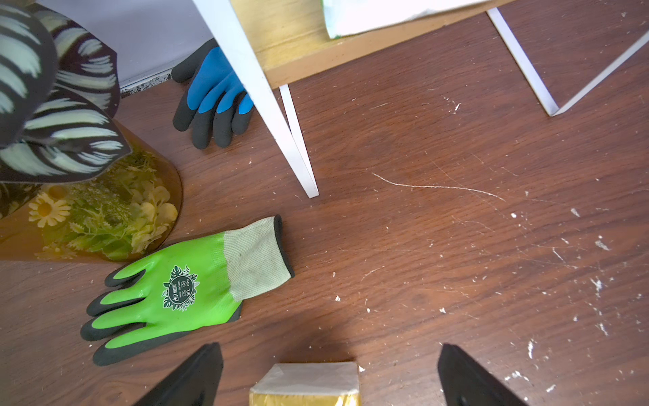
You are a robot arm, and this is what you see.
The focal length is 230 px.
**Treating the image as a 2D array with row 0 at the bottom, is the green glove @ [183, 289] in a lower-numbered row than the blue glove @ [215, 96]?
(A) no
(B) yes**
B

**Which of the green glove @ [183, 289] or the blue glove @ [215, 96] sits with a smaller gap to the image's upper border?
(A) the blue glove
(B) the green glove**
A

